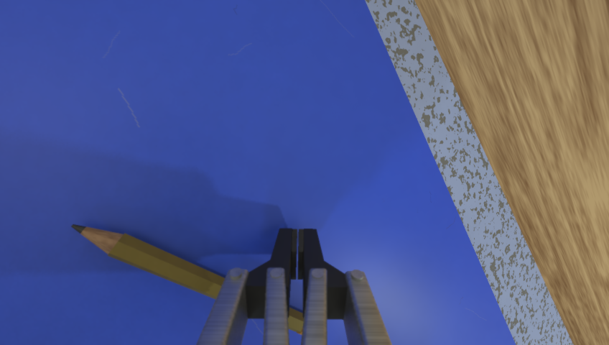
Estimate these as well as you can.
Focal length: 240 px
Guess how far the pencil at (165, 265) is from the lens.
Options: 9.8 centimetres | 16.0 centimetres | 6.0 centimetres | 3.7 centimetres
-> 9.8 centimetres
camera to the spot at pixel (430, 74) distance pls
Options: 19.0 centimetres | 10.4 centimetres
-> 19.0 centimetres
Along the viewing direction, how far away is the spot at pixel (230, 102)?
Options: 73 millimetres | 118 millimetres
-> 118 millimetres
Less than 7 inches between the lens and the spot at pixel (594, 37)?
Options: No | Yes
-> No
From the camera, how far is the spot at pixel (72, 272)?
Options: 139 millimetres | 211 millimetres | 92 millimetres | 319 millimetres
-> 92 millimetres
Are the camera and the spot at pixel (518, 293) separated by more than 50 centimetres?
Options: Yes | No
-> No
